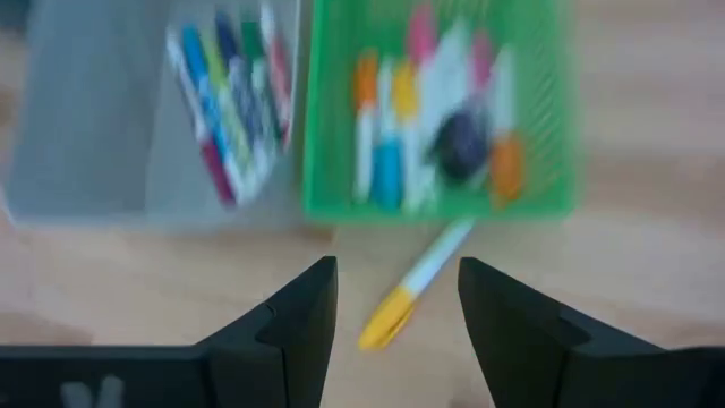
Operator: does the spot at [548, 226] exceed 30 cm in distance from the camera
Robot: Nope
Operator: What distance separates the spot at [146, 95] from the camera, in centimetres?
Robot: 26.7 cm
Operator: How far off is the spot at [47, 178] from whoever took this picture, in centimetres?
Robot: 20.3 cm
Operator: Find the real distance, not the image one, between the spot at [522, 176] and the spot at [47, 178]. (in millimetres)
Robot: 258 mm
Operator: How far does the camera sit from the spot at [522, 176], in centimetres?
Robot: 18.8 cm
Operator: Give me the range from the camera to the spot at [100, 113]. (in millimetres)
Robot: 236 mm
